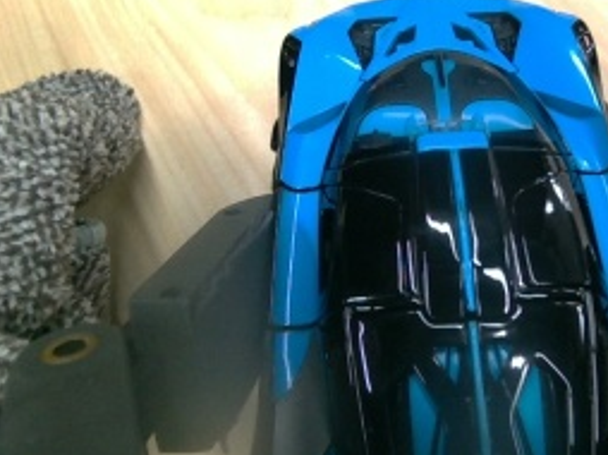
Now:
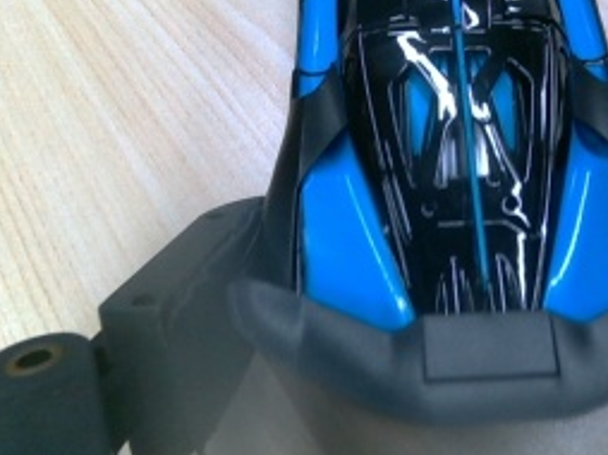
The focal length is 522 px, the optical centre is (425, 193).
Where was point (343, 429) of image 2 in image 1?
out of view
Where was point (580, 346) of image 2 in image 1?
out of view
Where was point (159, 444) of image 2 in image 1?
on the gripper
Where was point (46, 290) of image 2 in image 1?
out of view
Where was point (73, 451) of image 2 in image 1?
on the gripper
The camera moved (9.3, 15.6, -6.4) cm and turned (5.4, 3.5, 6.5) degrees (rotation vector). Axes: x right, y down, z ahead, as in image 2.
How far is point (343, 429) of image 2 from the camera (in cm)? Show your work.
Same point in image 1: out of view, so can't triangulate
Depth ≈ 9.2 cm
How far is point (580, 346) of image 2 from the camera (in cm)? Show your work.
Same point in image 1: out of view, so can't triangulate
Depth ≈ 6.7 cm
